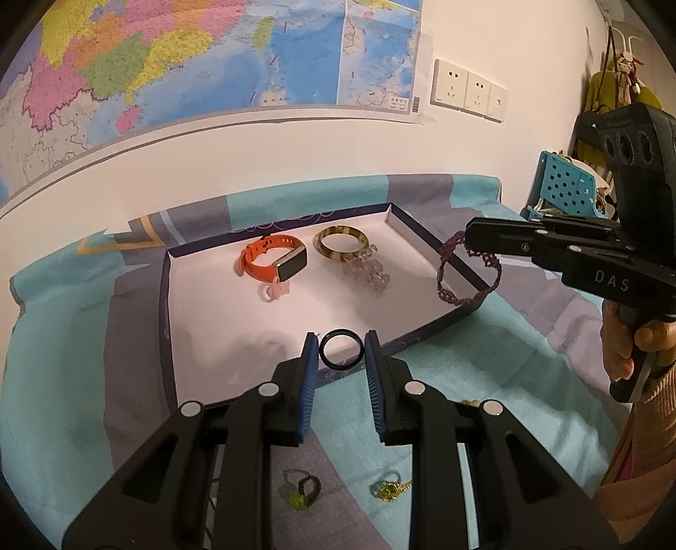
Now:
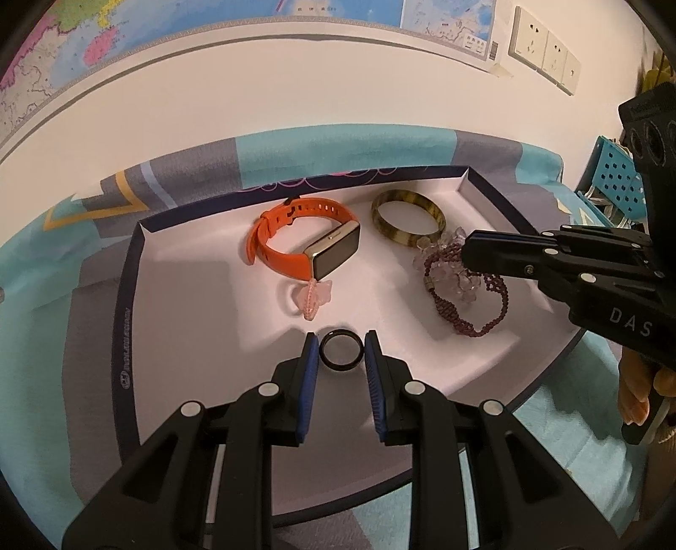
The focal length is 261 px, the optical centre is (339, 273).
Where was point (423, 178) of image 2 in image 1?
[354, 216]
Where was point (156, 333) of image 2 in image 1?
[182, 316]
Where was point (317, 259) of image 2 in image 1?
[280, 268]
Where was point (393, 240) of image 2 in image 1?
[330, 258]
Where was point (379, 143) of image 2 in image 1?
[325, 193]
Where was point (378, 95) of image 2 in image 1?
[324, 158]
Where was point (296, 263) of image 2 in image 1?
[268, 271]
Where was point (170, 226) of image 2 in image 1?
[187, 254]
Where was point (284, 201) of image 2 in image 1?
[260, 237]
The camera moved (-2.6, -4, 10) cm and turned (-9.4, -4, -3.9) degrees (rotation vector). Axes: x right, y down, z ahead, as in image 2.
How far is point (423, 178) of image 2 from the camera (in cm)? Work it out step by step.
Match in image 1: (354, 216)
Lens distortion: too large to triangulate
Depth by eye ≈ 21.6 cm
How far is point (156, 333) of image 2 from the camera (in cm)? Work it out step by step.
Match in image 1: (182, 316)
Lens distortion: too large to triangulate
Depth by eye ≈ 12.4 cm
